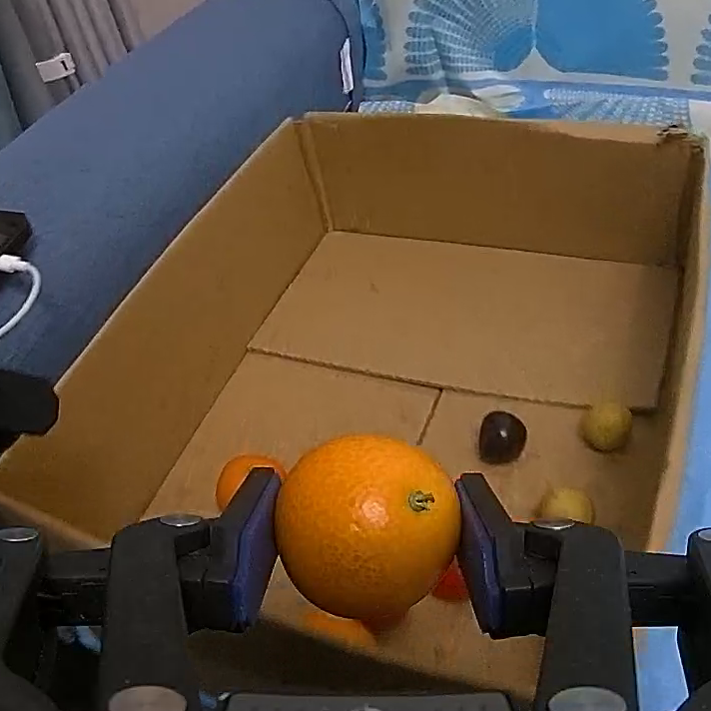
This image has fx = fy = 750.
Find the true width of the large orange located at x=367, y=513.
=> 3.0 cm wide.
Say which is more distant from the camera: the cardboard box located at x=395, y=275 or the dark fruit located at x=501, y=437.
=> the cardboard box
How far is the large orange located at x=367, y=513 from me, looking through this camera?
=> Roughly 11.7 cm from the viewpoint.
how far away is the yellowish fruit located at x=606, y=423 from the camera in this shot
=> 36.5 cm.
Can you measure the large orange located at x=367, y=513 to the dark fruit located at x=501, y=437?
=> About 26.8 cm, straight-line.
